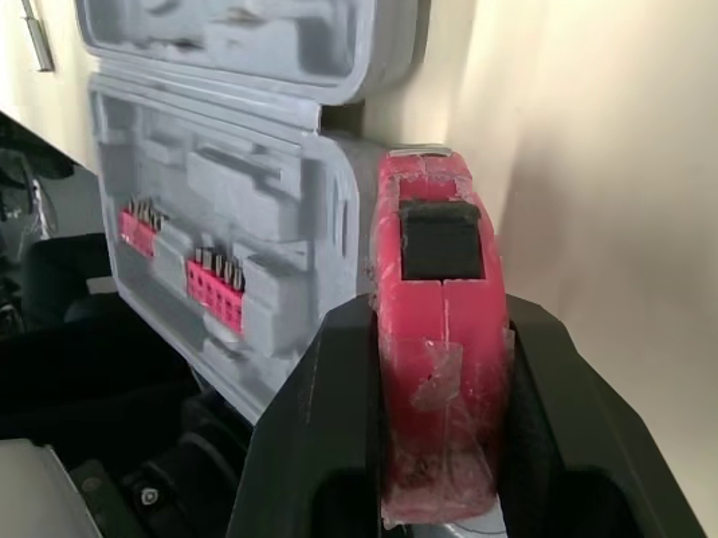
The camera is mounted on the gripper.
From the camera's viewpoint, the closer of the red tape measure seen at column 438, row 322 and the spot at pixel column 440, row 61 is the red tape measure seen at column 438, row 322.
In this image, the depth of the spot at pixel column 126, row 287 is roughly 28 cm.
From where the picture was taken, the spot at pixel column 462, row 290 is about 7 cm away.
